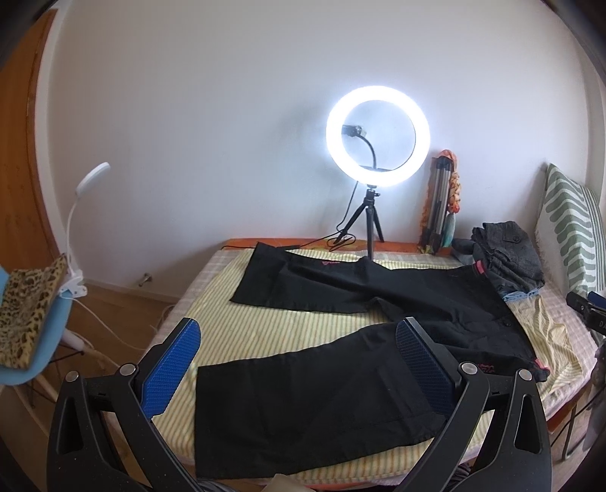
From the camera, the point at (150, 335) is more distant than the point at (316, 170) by 0.143m.
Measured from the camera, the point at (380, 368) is 0.312m away.
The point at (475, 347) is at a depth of 0.307m.
